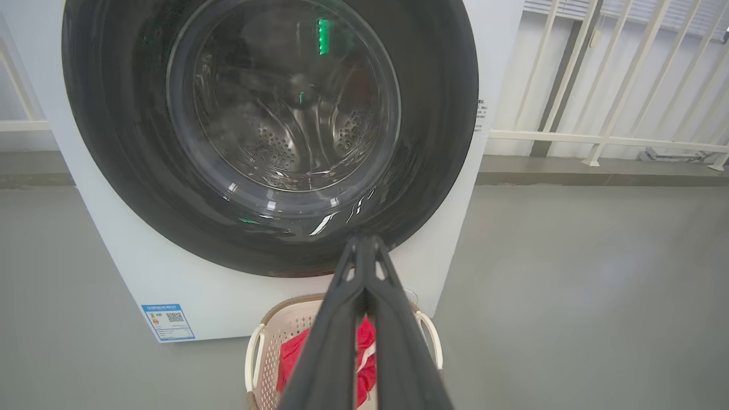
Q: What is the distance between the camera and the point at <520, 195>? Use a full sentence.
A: The range from the camera to the point at <520, 195> is 1384 millimetres.
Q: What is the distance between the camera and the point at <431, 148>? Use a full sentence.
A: The range from the camera to the point at <431, 148> is 419 millimetres.
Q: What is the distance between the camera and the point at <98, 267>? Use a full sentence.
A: The range from the camera to the point at <98, 267> is 669 millimetres.
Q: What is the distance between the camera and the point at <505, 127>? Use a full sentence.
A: The range from the camera to the point at <505, 127> is 1420 millimetres.
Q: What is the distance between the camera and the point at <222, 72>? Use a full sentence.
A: The range from the camera to the point at <222, 72> is 368 millimetres.
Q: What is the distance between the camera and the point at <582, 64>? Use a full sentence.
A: The range from the camera to the point at <582, 64> is 1265 millimetres.
